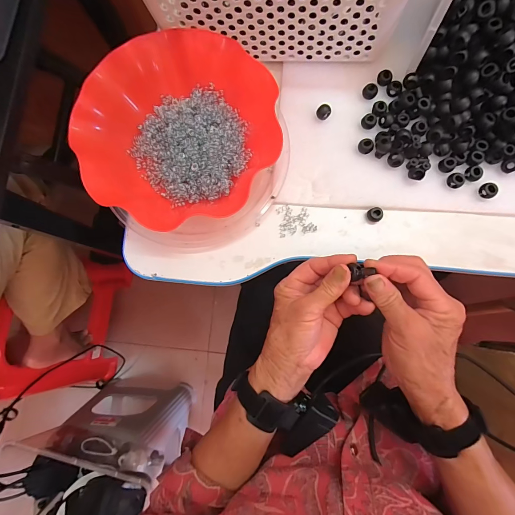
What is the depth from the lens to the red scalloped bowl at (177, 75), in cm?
34.8
